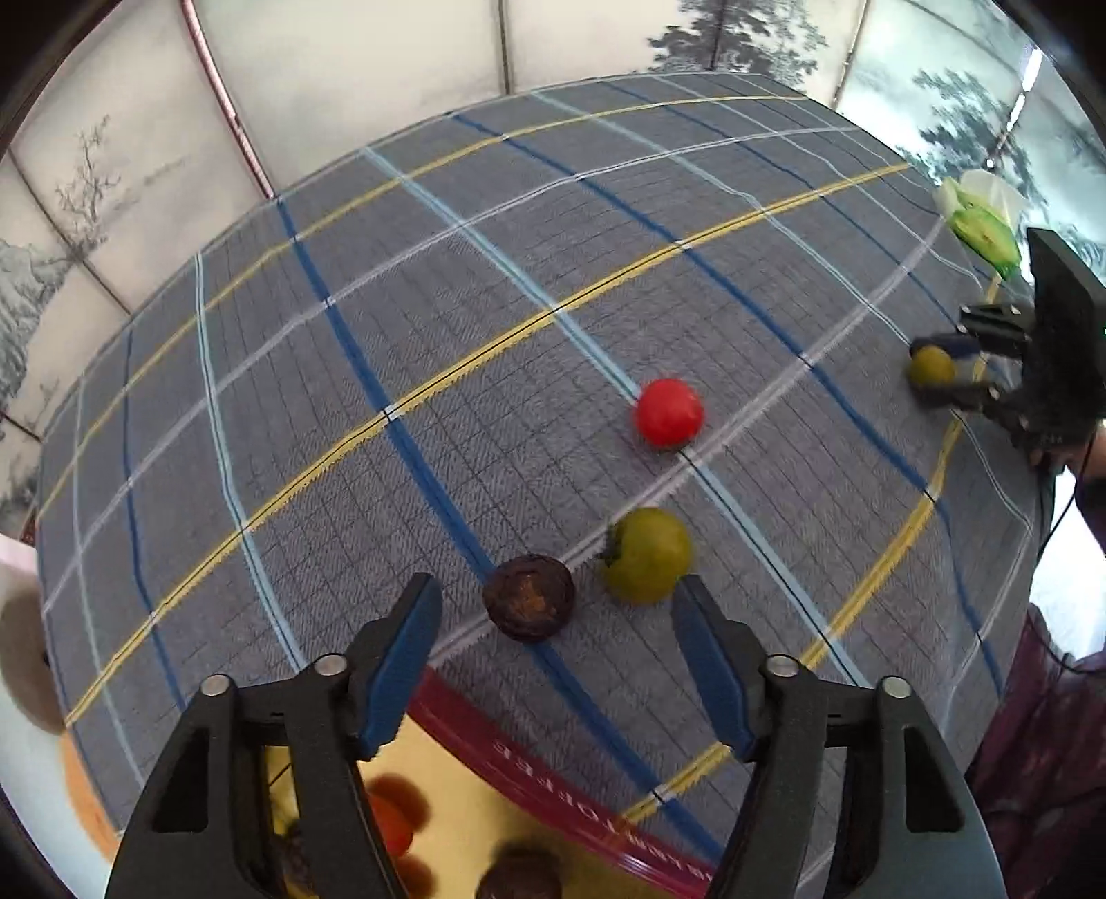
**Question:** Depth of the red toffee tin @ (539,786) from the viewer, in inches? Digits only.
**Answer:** 4.6

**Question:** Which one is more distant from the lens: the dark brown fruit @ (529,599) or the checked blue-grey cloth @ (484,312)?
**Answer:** checked blue-grey cloth

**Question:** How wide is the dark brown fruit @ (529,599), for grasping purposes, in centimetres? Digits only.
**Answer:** 3.4

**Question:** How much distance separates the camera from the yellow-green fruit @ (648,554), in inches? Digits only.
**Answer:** 5.7

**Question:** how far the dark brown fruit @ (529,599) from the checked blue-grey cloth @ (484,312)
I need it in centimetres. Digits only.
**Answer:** 15.7

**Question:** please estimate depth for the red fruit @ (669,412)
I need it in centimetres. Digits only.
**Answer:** 17.4

